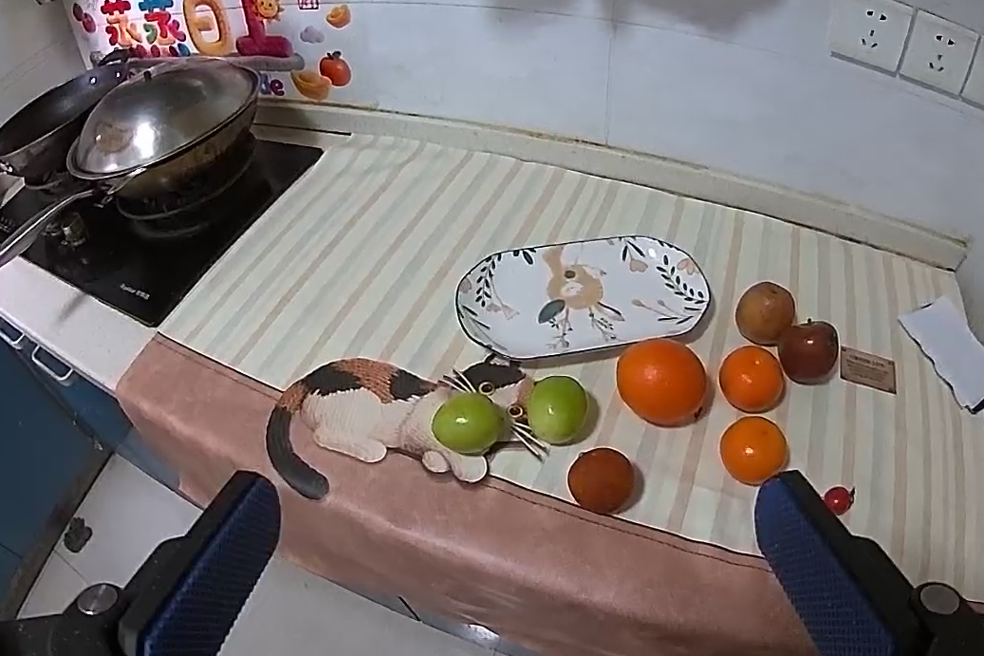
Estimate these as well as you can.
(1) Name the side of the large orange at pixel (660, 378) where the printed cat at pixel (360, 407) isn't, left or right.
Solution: right
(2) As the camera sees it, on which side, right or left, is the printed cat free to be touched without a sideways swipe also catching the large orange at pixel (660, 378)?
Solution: left
